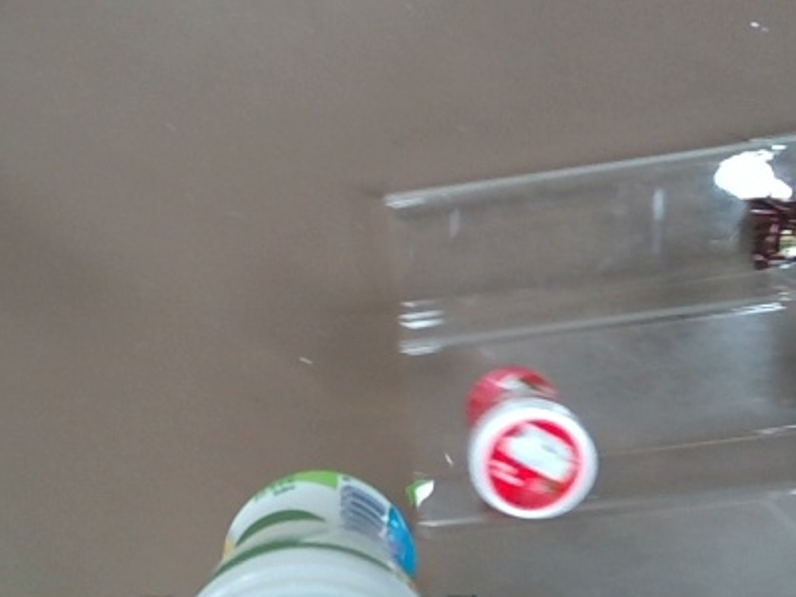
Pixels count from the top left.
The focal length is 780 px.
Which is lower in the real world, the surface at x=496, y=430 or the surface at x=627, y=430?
the surface at x=627, y=430
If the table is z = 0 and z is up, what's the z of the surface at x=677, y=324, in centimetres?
8.7 cm
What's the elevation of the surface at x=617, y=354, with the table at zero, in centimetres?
8.7 cm
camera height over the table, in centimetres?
51.3 cm
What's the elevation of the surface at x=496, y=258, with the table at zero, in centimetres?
0.0 cm
